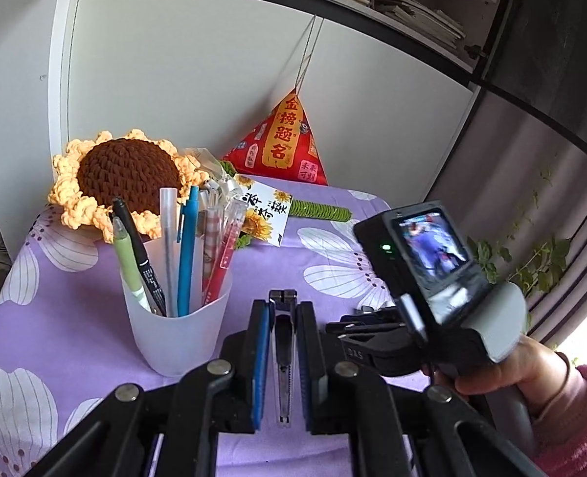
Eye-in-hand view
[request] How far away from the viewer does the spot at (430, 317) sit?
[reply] About 14.3 centimeters.
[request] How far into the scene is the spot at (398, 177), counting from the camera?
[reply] About 86.4 centimeters.
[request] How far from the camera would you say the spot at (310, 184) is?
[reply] About 53.9 centimeters.
